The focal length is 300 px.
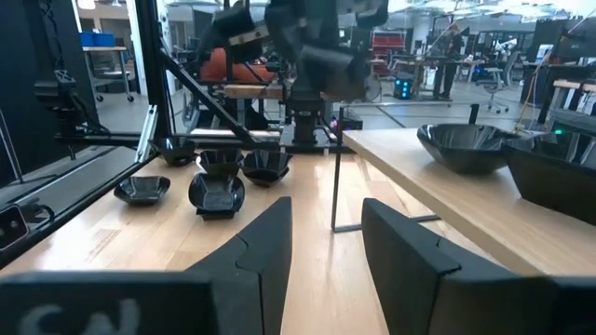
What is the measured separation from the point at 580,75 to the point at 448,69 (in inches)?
56.62

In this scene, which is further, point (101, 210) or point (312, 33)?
point (101, 210)

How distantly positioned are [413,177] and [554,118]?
430.4cm

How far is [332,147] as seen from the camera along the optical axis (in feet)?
2.716

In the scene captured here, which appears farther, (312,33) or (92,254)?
(92,254)

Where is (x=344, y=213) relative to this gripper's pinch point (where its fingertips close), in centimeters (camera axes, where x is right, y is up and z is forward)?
(6.8, -6.1, 40.8)

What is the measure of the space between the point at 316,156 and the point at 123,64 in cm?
521.4

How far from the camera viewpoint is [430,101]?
14.842ft

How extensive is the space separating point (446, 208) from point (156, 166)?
0.678 m

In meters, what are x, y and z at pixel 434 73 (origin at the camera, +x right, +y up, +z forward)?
(1.981, 1.349, 4.375)

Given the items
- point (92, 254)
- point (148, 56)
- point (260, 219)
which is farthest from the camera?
point (148, 56)

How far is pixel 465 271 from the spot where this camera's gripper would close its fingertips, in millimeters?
54

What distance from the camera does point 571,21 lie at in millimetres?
3472

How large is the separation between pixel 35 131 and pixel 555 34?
18.855 feet

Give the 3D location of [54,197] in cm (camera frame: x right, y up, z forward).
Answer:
(-44.3, -5.6, 54.5)

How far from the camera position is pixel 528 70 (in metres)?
3.690

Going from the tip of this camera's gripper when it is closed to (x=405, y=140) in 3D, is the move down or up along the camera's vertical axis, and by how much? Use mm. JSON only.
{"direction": "up", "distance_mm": 52}

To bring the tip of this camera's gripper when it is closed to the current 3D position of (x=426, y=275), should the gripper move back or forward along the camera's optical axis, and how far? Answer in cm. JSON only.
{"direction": "back", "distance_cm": 4.6}

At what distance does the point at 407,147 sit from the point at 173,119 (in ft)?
2.379

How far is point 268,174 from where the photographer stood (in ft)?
2.010

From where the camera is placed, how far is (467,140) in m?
0.307

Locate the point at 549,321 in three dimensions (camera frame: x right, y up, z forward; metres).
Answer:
(0.030, -0.019, 0.036)

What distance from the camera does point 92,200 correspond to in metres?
0.562

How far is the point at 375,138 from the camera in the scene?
391mm

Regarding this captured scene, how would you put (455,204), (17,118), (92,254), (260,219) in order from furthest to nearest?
(17,118) → (92,254) → (455,204) → (260,219)

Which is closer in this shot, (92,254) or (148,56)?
(92,254)

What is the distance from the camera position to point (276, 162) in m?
0.661
